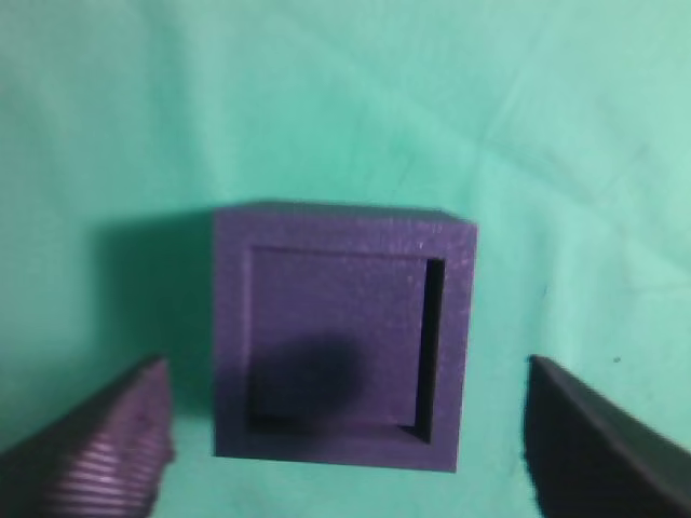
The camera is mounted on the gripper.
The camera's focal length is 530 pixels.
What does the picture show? A dark purple, square, box-like object with a recessed face sits on a green cloth-like surface, with blurry dark gripper tips at the lower left and right.
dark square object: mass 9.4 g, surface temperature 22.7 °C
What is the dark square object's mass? 9.4 g
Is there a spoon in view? No, there is no spoon in view.
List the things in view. A dark square box-like object, a wrinkled green surface and two blurry gripper tips.
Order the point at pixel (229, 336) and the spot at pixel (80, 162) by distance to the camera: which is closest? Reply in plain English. Out of the point at pixel (229, 336) and the spot at pixel (80, 162), closest to the camera is the point at pixel (229, 336).
